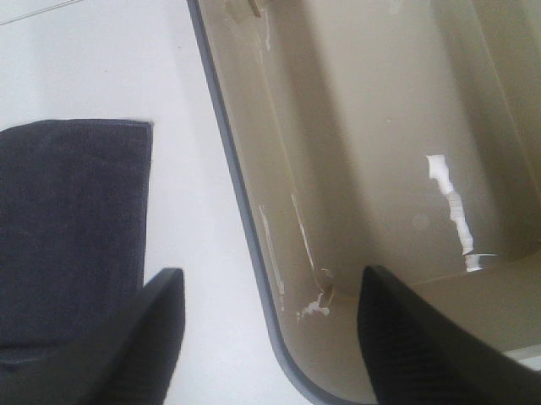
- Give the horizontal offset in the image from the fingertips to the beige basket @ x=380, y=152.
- right by 10.8 centimeters
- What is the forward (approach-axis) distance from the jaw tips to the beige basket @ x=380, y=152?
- ~27.7 centimeters
